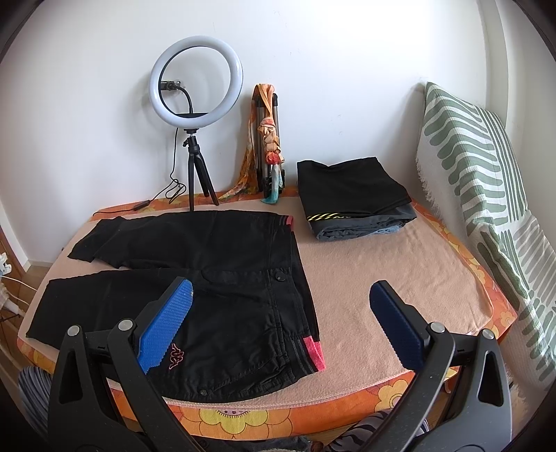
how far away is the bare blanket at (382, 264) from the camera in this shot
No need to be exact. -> 0.39 meters
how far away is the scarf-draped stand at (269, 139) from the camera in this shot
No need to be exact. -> 0.51 meters
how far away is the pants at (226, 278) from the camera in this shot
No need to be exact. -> 0.35 meters
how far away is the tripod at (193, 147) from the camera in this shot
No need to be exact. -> 0.51 meters
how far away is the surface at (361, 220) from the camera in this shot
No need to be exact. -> 0.42 meters
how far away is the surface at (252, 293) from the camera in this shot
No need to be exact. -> 0.33 meters
